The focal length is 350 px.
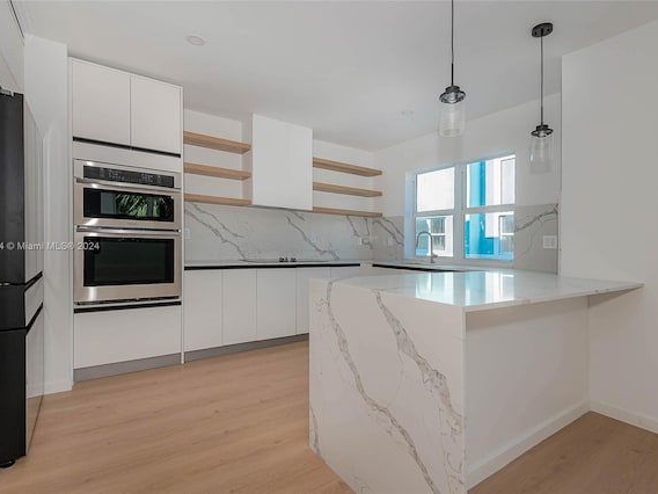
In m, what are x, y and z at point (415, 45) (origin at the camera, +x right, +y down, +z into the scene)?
(0.57, -1.34, 2.33)

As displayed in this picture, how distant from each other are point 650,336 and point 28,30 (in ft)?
14.1

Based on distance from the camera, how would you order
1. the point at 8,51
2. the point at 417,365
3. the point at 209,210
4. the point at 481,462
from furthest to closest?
the point at 209,210 → the point at 8,51 → the point at 481,462 → the point at 417,365

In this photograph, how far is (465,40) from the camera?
2259 mm

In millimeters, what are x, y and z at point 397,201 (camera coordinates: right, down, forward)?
(907, -606, 4637)

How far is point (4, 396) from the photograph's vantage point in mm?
1537

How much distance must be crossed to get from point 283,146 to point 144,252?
5.95 ft

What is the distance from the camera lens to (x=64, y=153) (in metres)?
2.44

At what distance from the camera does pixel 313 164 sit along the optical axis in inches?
169

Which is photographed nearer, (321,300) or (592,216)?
(321,300)

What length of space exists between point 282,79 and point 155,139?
1.15m

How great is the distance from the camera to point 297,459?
5.51 feet

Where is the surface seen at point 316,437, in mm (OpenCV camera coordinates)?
(-62, 947, 1733)

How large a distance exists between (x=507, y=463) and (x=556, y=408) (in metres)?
0.57

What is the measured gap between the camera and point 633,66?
2128mm

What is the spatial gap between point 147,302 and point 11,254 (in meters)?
1.34

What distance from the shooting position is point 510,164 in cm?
351

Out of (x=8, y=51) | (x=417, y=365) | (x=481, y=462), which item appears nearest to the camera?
(x=417, y=365)

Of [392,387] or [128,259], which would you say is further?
[128,259]

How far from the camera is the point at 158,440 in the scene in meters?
1.83

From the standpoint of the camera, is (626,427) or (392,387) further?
(626,427)

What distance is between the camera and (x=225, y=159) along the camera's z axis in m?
3.78

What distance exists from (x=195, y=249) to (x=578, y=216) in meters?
3.32
